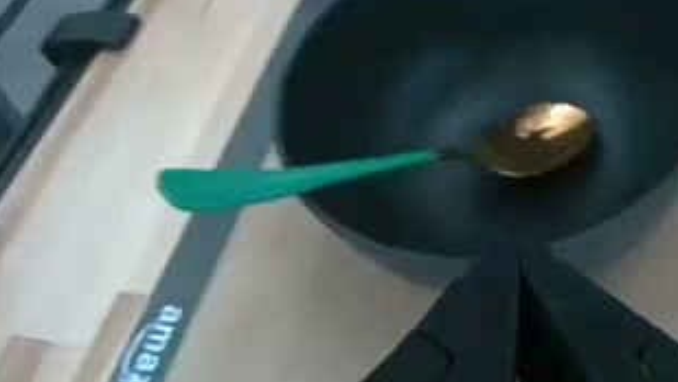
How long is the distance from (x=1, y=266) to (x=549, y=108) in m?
0.262

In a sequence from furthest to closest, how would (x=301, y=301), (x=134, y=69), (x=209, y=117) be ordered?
(x=134, y=69) → (x=209, y=117) → (x=301, y=301)

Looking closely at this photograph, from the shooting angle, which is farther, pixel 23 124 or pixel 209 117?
pixel 23 124

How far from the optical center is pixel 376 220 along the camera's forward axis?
0.258 meters

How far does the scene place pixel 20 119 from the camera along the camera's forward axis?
422 mm

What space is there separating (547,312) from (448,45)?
22.7 cm

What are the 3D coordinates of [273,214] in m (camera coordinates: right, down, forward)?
(-0.027, 0.010, 0.323)

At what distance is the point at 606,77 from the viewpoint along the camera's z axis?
10.68 inches

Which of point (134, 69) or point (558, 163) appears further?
point (134, 69)

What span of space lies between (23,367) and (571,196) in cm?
23.6

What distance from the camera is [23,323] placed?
33.6cm

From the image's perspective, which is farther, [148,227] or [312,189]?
[148,227]

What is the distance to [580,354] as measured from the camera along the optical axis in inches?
2.67

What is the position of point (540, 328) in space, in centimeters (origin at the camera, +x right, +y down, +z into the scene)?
(2.4, 1.6, 8.1)

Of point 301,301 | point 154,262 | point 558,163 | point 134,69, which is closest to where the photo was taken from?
point 558,163

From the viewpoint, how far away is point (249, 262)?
1.024 feet

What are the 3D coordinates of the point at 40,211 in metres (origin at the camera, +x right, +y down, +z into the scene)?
(-0.143, 0.009, 0.373)

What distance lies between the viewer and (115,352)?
31.0cm

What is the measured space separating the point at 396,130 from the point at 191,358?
0.396 feet

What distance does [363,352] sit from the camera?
0.270 metres

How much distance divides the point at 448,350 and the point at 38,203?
13.59 inches

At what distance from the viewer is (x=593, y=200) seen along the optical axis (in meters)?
0.261
